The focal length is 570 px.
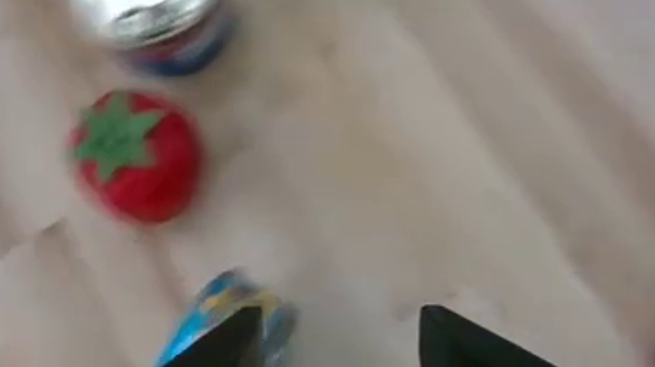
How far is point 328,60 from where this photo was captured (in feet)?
1.078

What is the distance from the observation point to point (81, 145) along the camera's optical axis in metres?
0.258

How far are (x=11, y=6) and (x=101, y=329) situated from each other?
21.8 cm

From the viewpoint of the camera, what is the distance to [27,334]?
28.9 centimetres

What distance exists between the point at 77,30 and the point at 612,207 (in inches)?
12.63

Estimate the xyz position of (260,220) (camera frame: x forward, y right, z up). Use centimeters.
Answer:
(30.1, -3.6, -2.0)

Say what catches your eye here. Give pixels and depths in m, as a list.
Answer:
- bench (464, 136): 0.309 m
- tomato (136, 157): 0.253 m

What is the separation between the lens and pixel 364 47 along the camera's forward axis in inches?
12.96

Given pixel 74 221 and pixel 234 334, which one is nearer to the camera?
pixel 234 334

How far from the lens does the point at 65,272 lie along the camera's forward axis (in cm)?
29.8

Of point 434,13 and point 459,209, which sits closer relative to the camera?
point 459,209

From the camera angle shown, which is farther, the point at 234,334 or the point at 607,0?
the point at 607,0

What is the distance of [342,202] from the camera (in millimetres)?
302

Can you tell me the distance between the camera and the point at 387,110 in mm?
316

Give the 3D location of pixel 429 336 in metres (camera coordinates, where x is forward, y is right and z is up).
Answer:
(0.100, 0.018, -0.028)

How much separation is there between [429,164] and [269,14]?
0.131 m

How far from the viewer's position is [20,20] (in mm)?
351
